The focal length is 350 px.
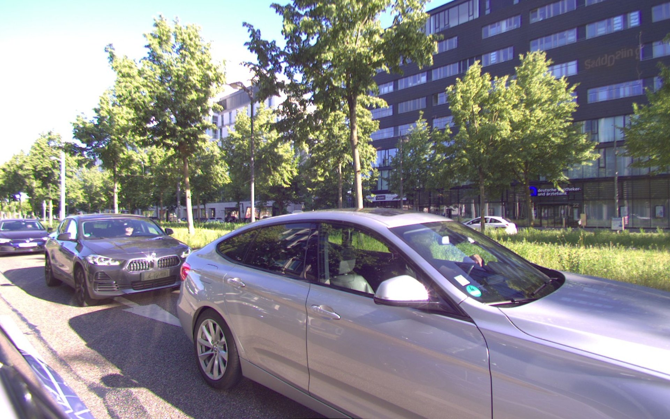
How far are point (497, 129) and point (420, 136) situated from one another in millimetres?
16483

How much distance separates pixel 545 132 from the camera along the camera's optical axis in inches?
1063

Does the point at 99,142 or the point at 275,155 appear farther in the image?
the point at 275,155

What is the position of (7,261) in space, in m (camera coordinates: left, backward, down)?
(11.35, -12.28, 1.81)

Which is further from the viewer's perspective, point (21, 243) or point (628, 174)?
point (628, 174)

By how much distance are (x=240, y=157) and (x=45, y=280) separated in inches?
904

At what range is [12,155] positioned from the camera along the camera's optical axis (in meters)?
49.5

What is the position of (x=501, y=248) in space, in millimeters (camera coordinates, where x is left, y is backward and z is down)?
(-1374, -2786, 309)

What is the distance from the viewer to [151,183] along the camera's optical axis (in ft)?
147

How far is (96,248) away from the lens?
5689 mm

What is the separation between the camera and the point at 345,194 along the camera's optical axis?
3829cm

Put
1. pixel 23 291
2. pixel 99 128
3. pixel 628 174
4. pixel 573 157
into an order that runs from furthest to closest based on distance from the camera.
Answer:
pixel 628 174, pixel 573 157, pixel 99 128, pixel 23 291

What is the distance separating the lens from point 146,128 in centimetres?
1626

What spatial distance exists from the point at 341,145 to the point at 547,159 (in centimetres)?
1515

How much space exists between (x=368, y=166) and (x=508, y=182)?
10606 mm

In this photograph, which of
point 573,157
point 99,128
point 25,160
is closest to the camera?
point 99,128

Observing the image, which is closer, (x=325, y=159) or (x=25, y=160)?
(x=325, y=159)

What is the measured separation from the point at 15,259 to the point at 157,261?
10999 mm

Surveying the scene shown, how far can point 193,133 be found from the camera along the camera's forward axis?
15.4 metres

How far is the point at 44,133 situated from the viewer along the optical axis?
36.3 metres

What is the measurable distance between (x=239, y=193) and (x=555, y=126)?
39401 mm

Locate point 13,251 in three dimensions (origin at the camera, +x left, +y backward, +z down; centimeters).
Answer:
(1202, -1321, 161)

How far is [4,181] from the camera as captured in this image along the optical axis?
156 feet
